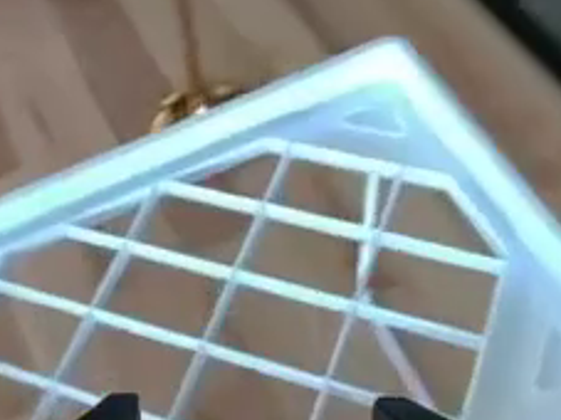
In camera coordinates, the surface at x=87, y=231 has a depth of 25.3cm.
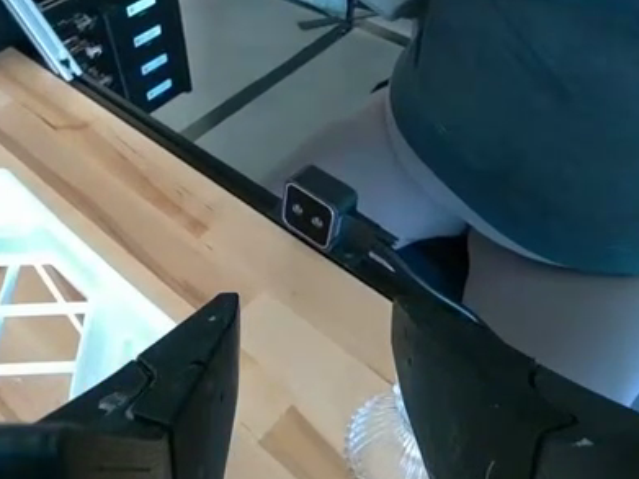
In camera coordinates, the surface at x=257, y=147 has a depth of 179.3cm.
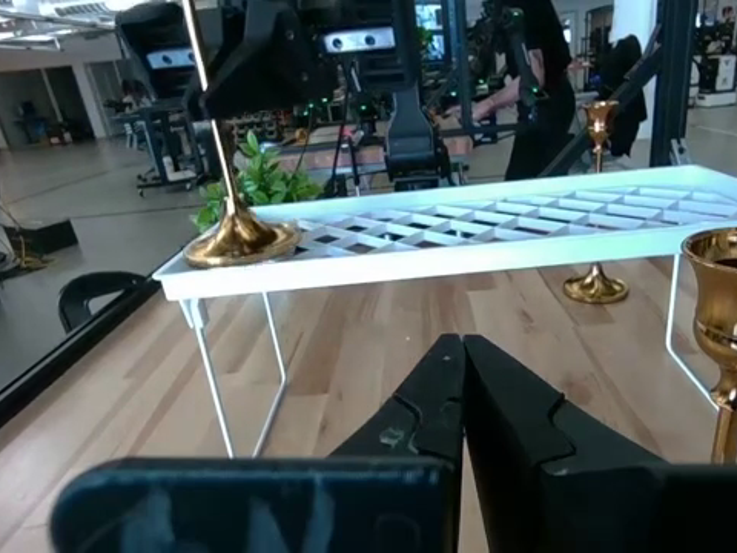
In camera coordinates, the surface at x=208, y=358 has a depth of 30.0cm.
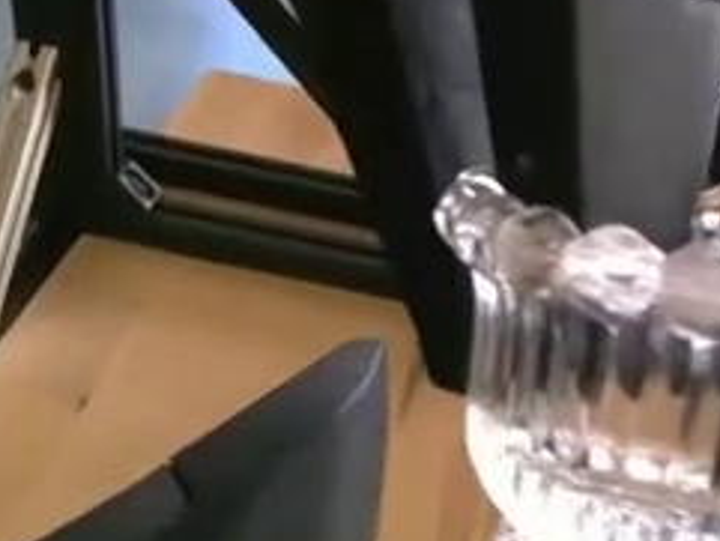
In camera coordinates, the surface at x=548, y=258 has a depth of 6.6cm.
